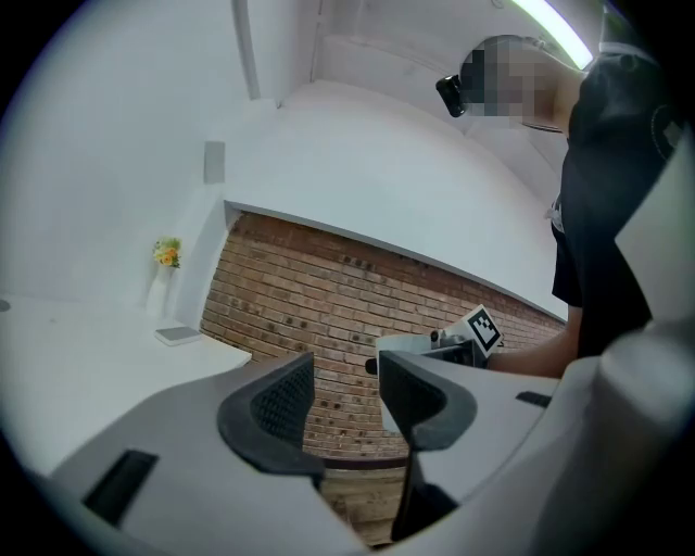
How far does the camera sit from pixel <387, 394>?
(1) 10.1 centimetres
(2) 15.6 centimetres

(1) 10.1 centimetres

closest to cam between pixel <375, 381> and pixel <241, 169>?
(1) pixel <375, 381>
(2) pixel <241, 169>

(2) pixel <241, 169>

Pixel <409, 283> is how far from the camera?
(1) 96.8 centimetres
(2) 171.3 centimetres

(1) 96.8 centimetres

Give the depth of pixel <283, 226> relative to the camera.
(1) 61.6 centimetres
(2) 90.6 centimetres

(2) 90.6 centimetres

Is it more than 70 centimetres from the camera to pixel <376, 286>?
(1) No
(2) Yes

(2) Yes

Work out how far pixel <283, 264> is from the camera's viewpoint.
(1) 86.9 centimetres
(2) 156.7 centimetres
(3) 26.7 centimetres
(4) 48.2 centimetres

(1) 86.9 centimetres

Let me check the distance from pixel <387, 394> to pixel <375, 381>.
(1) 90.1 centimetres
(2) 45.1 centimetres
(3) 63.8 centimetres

(1) 90.1 centimetres

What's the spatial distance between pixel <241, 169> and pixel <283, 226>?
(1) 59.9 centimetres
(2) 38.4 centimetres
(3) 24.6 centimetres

(2) 38.4 centimetres

